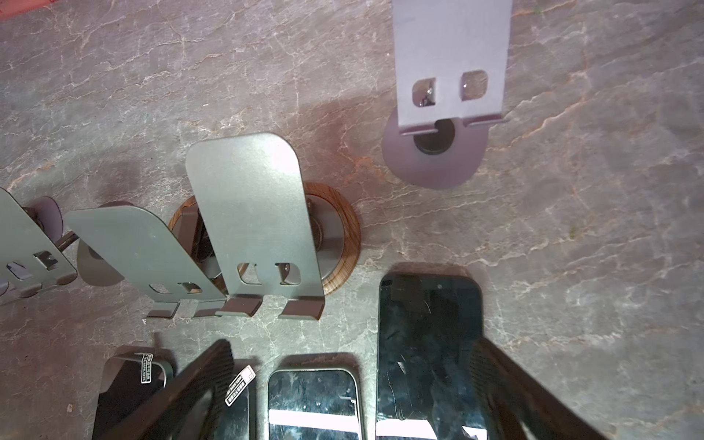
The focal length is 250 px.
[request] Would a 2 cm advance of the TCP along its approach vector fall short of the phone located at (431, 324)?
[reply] yes
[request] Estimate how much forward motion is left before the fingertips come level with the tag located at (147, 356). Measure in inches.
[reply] approx. 3 in
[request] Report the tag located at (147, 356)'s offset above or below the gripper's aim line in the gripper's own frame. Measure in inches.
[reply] 4 in down
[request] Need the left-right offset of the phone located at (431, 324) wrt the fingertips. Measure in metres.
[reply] 0.06 m to the right
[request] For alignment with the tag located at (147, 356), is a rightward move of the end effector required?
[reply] no
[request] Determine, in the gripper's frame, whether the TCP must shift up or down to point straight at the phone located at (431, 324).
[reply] down
